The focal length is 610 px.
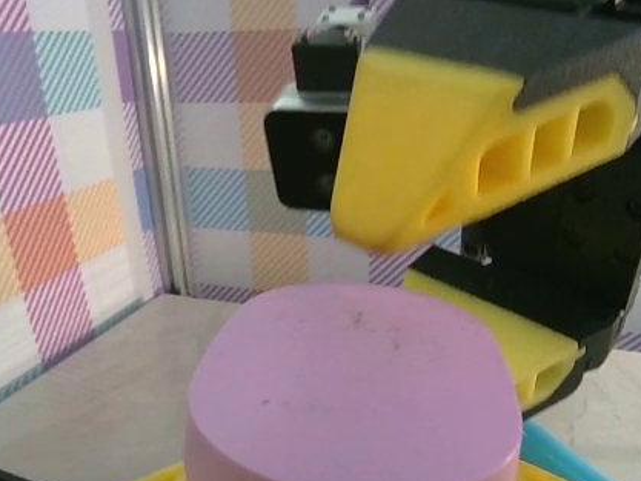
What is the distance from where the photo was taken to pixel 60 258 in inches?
28.12

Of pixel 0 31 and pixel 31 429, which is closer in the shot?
pixel 31 429

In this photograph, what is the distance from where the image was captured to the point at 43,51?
26.65 inches

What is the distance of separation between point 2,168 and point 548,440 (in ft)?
1.90

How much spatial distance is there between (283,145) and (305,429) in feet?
0.52

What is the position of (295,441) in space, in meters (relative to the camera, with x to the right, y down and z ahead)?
(-0.003, 0.021, 0.062)

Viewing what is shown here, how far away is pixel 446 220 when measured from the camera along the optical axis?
0.364ft

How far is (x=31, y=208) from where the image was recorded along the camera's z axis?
671 millimetres

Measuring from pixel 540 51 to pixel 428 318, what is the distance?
0.06 m

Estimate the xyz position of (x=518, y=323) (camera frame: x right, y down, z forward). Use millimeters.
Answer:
(56, 24, 168)

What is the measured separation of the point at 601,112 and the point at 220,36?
729mm

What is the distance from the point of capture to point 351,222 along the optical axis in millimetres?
112

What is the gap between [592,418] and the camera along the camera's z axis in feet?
1.72

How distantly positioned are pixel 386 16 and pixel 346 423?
3.74 inches

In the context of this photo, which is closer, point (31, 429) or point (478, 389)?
point (478, 389)

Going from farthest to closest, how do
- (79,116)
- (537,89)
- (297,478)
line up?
(79,116)
(537,89)
(297,478)

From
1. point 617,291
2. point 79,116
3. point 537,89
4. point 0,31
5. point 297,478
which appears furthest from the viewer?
point 79,116

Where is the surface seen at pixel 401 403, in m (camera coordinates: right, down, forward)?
(0.009, 0.019, 0.067)

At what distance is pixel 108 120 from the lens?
0.78 m

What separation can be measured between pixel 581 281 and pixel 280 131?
0.358ft

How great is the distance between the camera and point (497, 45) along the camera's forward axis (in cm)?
11.2

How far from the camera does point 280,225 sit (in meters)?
0.84

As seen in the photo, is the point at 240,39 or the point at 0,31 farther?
the point at 240,39
